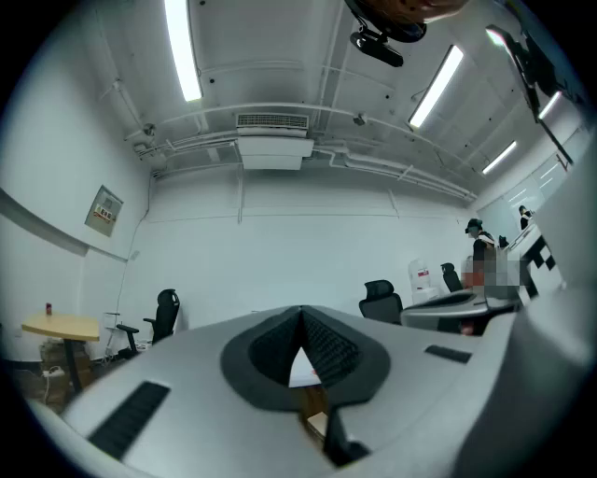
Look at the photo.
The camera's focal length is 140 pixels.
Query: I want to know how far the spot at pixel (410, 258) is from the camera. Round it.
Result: 187 centimeters
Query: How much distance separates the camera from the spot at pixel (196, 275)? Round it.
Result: 143 centimeters
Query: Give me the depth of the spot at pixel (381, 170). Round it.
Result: 183 centimeters
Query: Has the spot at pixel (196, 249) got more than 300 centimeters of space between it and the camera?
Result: No
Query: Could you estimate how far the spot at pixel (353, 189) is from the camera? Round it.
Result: 218 centimeters
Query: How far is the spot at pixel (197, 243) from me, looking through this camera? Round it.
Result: 156 centimeters
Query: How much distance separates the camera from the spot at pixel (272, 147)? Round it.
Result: 154 centimeters
